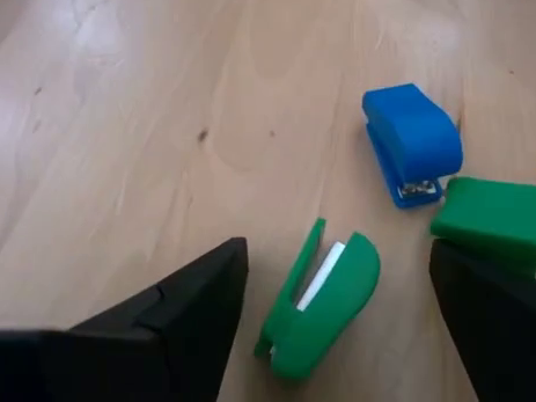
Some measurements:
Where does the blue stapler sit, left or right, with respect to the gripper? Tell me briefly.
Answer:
The blue stapler? right.
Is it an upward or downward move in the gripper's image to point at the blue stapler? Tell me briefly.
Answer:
Shift up, then it points at the blue stapler.
